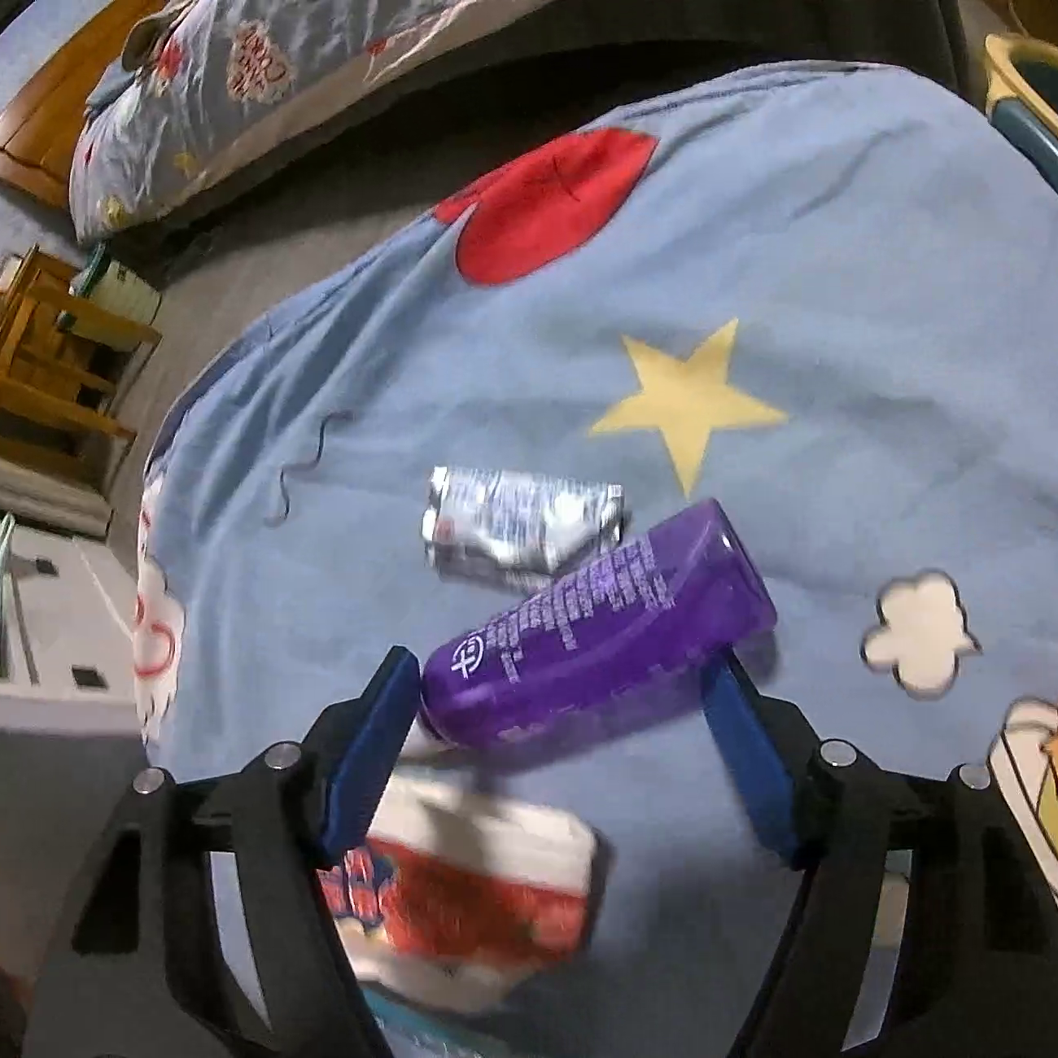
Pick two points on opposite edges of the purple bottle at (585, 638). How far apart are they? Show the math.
Physical span: about 2.9 cm
Edges: (556, 581), (614, 696)
Apparent span = sqrt((614 - 556)^2 + (696 - 581)^2) = 129 px
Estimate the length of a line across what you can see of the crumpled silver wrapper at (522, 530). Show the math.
Physical span: about 3.3 cm
Edges: (515, 588), (529, 474)
Apparent span = sqrt((529 - 515)^2 + (588 - 474)^2) = 115 px
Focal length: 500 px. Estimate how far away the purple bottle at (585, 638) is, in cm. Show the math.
Distance from the camera = focal length * physical span / apparent span = 500 * 2.9 / 129 = 11.2 cm
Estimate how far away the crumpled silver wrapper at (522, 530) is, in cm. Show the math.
Distance from the camera = focal length * physical span / apparent span = 500 * 3.3 / 115 = 14.3 cm
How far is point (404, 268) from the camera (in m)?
0.17
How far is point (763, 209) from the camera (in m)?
0.13
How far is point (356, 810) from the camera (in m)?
0.07
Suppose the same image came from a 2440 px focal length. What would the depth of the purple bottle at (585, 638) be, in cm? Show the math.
Distance from the camera = focal length * physical span / apparent span = 2440 * 2.9 / 129 = 54.9 cm
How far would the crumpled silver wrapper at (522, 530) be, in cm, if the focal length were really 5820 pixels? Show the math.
Distance from the camera = focal length * physical span / apparent span = 5820 * 3.3 / 115 = 167.0 cm
